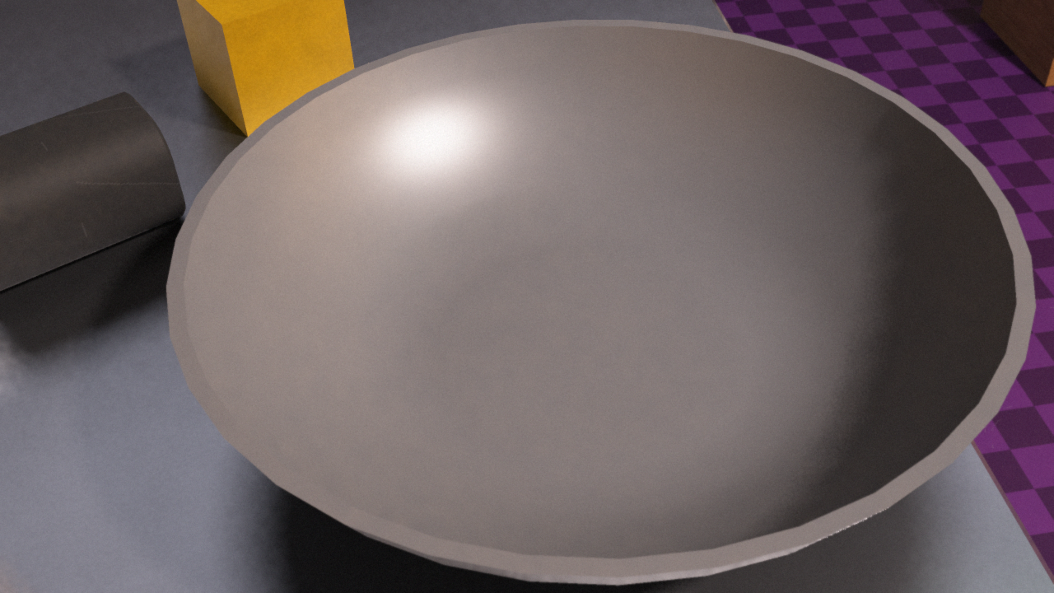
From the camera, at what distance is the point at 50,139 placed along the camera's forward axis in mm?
256

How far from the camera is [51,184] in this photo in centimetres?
25.0

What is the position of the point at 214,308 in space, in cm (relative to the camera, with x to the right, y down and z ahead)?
(-5.6, 0.2, 21.2)

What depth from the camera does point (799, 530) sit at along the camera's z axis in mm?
162

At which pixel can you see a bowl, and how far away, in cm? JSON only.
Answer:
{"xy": [600, 300], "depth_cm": 24.5}

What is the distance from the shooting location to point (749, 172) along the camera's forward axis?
0.853 feet

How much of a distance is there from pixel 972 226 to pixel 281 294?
13.1cm

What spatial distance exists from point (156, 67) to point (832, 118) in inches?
7.44

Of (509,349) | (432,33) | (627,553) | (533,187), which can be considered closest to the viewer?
(627,553)

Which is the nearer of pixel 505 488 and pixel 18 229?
pixel 505 488

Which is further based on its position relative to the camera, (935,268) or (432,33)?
(432,33)

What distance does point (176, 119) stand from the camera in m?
0.310

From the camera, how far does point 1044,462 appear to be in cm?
124.2

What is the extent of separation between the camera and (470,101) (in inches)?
10.57

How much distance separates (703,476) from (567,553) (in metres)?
0.036

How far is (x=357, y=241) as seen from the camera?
249mm

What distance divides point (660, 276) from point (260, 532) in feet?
0.320

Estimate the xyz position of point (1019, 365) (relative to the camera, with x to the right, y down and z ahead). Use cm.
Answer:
(7.7, 1.1, 18.4)
